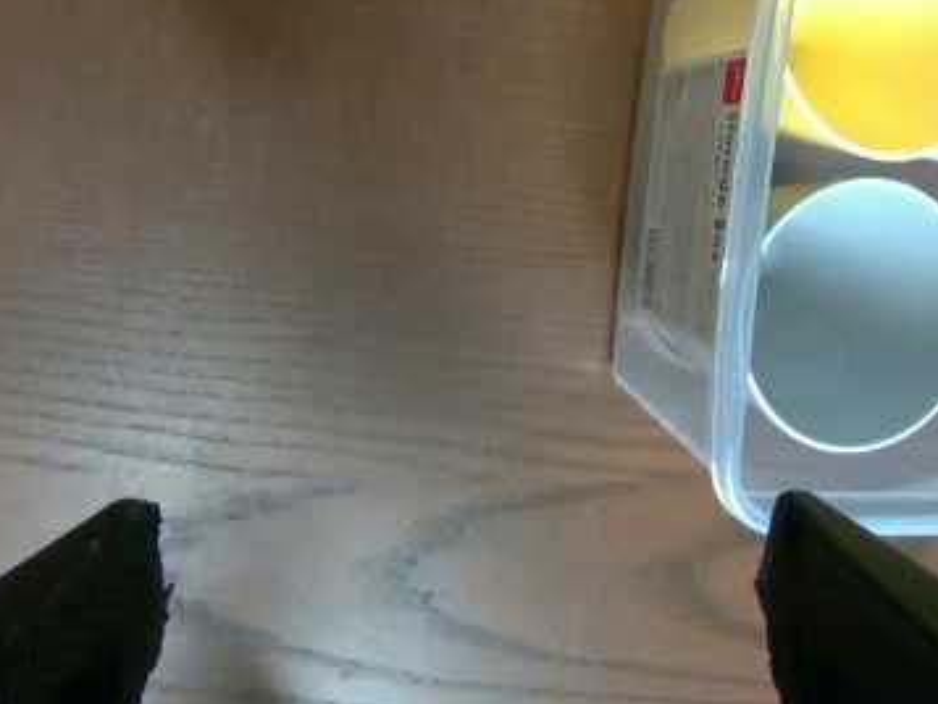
**Question:** Which way is the yellow cup @ (902, 27) from the fingertips, left or right, and how far?
[A] right: 0.133 metres
[B] left: 0.133 metres
**Answer:** A

**Question:** tcp to the yellow cup @ (902, 27) along the approach axis, how far
[A] 0.121 metres
[B] 0.186 metres
**Answer:** B

**Question:** vertical offset, wrist-cam image, gripper line to the yellow cup @ (902, 27)
[A] down: 0.021 metres
[B] up: 0.021 metres
**Answer:** B

